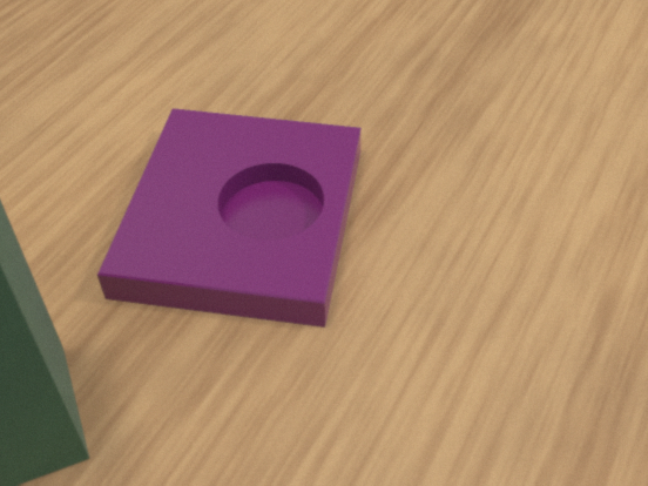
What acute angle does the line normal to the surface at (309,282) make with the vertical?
About 0°.
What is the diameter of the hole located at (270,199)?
About 3 cm.
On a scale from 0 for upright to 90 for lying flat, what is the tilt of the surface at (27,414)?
About 0°.
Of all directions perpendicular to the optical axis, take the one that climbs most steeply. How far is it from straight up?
About 49°.
